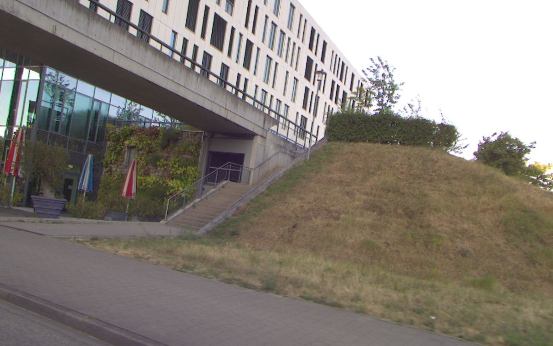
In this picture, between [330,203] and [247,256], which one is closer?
[247,256]

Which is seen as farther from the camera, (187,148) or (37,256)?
(187,148)

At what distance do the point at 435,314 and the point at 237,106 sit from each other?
1681 cm

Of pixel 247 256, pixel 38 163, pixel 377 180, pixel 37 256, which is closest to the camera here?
pixel 37 256

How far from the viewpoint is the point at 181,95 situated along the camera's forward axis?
18.7 meters

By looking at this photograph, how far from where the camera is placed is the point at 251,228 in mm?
15726

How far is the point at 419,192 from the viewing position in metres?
18.2

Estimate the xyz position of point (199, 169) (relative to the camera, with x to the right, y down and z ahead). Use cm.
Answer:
(-447, -20, 2585)

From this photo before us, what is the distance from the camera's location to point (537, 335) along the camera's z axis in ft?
20.6

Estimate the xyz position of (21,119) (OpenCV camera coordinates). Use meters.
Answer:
(-14.80, -2.98, 25.64)

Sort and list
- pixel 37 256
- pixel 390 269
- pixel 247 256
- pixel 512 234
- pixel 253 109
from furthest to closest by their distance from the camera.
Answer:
1. pixel 253 109
2. pixel 512 234
3. pixel 390 269
4. pixel 247 256
5. pixel 37 256

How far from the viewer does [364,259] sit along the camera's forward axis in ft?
45.1

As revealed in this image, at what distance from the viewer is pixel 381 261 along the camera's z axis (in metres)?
13.5

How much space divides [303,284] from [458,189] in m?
12.3

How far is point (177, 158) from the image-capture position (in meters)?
26.6

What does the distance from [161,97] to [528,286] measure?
14.9 m

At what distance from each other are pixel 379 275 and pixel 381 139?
45.9ft

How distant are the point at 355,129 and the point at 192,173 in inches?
369

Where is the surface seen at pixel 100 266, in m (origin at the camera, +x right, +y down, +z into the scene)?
(-3.07, 1.56, 7.60)

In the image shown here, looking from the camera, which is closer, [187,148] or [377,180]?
[377,180]

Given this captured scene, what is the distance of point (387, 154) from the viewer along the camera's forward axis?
867 inches

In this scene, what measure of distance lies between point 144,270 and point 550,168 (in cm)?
5271

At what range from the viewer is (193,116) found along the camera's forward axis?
2205cm
